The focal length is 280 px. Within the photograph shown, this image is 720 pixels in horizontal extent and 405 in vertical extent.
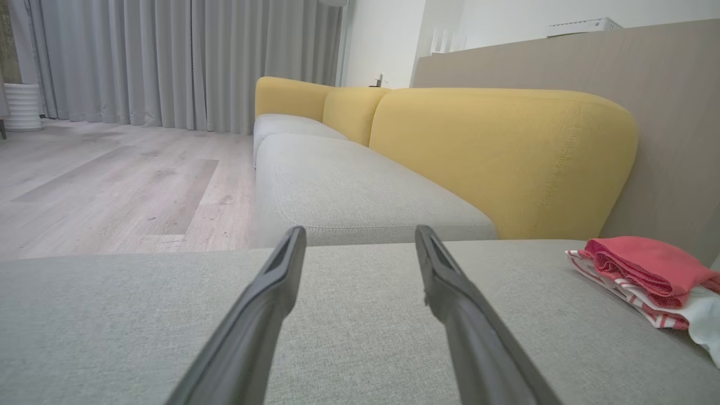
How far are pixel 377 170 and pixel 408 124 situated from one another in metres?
0.453

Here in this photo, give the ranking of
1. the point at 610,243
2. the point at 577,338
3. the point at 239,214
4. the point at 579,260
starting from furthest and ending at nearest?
the point at 239,214
the point at 579,260
the point at 610,243
the point at 577,338

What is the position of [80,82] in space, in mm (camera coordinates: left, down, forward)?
(2746, -1297, 2552)

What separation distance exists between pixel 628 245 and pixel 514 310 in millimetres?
215

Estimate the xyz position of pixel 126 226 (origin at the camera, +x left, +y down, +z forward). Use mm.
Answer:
(873, 47, 1005)

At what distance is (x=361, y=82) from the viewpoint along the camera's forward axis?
2563mm

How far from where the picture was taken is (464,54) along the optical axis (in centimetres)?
131.1

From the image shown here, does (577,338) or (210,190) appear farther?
(210,190)

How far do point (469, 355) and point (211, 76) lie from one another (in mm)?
3635

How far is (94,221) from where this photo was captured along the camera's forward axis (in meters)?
1.006

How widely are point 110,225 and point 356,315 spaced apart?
1205mm

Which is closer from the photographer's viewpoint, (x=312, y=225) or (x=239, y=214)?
(x=312, y=225)

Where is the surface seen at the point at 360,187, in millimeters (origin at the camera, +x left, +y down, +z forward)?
(-2, -67, 670)

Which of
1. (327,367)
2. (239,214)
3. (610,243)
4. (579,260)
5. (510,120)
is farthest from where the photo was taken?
(239,214)

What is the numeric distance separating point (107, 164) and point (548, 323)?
87.03 inches

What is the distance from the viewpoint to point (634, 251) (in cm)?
33.3

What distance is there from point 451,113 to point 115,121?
346.4 centimetres

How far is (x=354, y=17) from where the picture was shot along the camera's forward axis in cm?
275.9

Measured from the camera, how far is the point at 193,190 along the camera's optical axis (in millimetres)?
1429

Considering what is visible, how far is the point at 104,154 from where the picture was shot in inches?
69.83

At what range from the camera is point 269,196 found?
26.76 inches

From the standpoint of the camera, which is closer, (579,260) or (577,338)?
(577,338)

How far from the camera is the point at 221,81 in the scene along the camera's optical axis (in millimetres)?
2981
